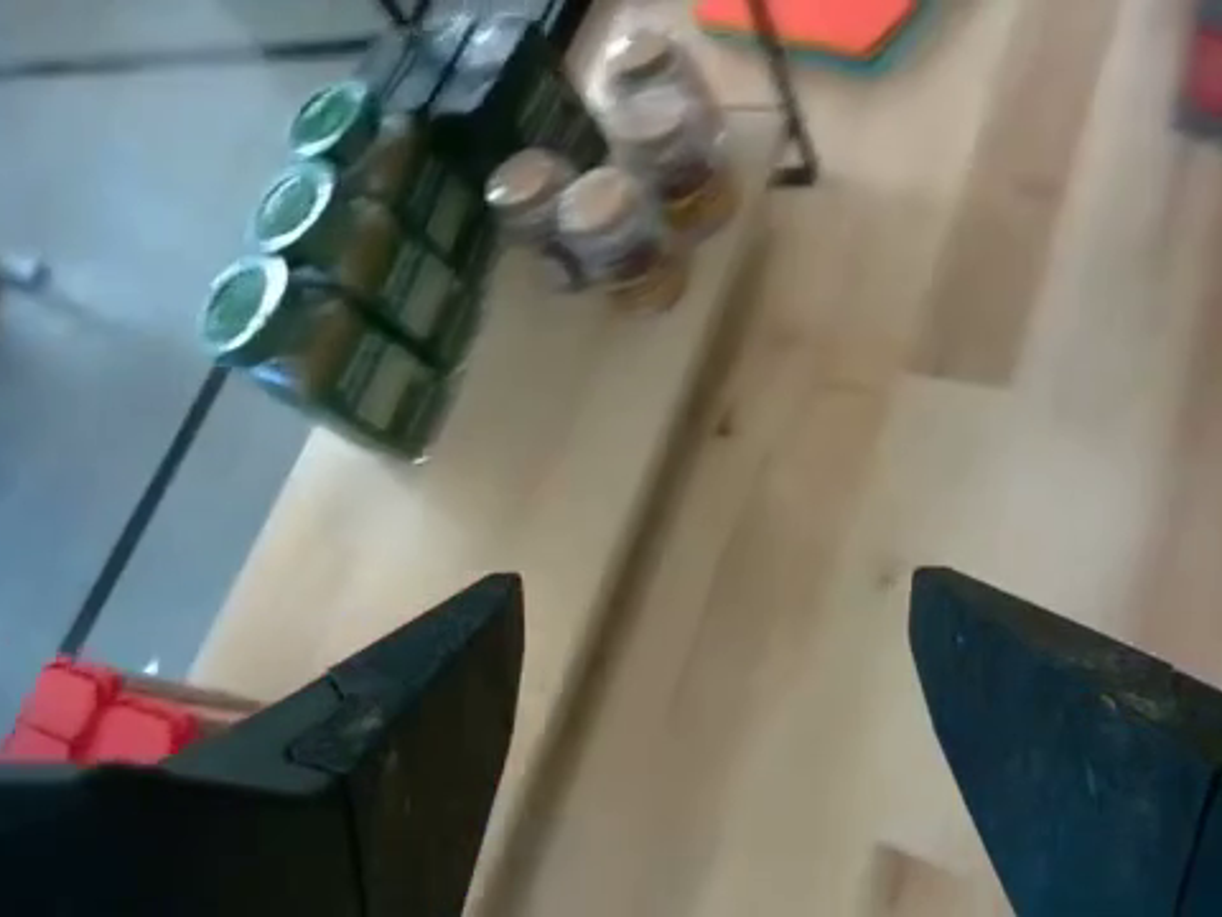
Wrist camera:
Operator: Distance of the silver-lidded spice jar seen at (612, 230) from the lens? [millimeters]
Robot: 321 millimeters
Operator: Measured side to side, is the silver-lidded spice jar seen at (612, 230) larger than 59 millimeters?
Robot: no
Operator: how long is the silver-lidded spice jar seen at (612, 230)
[millimeters]
Robot: 64 millimeters
